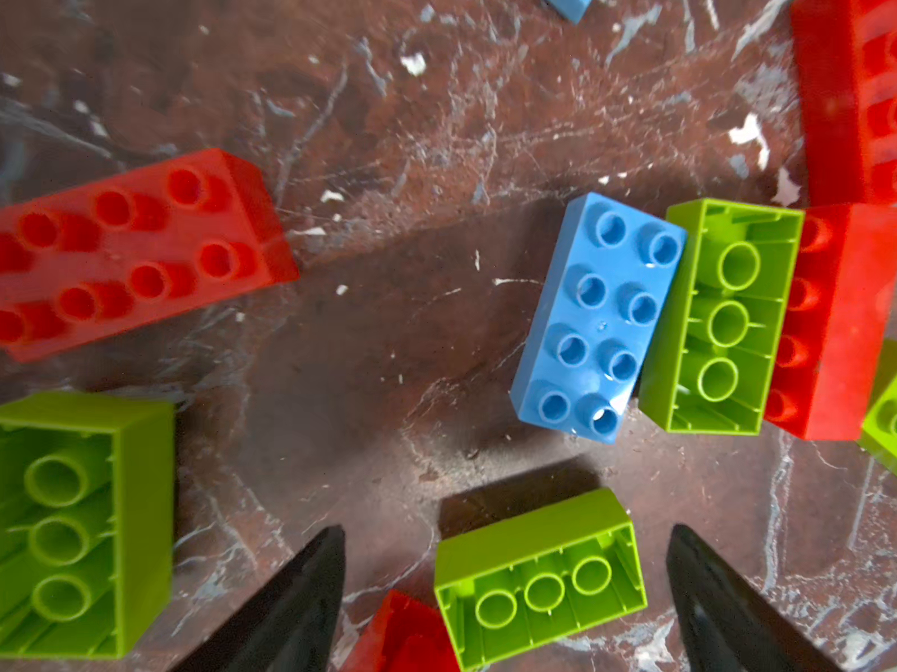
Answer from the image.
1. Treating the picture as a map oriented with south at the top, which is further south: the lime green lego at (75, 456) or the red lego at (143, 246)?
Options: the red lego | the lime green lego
the red lego
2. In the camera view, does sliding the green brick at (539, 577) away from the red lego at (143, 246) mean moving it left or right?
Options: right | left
right
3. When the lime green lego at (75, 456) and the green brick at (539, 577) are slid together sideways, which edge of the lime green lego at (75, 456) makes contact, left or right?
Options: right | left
right
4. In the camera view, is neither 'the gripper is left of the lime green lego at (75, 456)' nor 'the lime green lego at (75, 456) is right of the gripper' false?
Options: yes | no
no
